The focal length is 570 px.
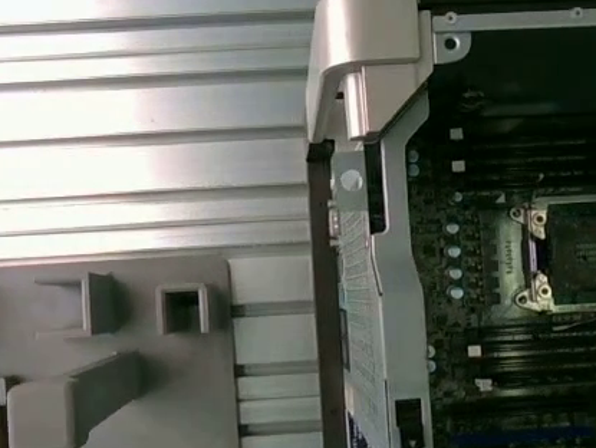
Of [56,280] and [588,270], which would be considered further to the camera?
[588,270]

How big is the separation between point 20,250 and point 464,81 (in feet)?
0.977

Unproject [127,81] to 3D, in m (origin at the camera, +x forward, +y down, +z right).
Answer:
(0.396, -0.097, -0.116)

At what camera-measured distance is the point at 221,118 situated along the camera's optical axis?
0.394 metres

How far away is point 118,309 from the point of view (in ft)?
1.217

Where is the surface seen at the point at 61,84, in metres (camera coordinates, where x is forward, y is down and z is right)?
(0.394, -0.095, -0.161)

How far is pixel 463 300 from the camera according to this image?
1.190 ft

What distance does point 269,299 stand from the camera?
380mm

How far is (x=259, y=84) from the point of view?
398mm

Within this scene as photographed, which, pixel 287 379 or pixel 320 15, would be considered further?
pixel 287 379

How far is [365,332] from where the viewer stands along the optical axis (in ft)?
0.850

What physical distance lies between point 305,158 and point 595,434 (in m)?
0.257

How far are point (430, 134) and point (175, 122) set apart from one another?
16.9cm

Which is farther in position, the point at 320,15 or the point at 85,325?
the point at 85,325

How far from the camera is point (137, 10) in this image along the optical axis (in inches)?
15.82

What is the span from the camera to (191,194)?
38.7 cm

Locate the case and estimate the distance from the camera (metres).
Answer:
(592,253), 0.368 metres

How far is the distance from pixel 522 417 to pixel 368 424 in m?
0.145
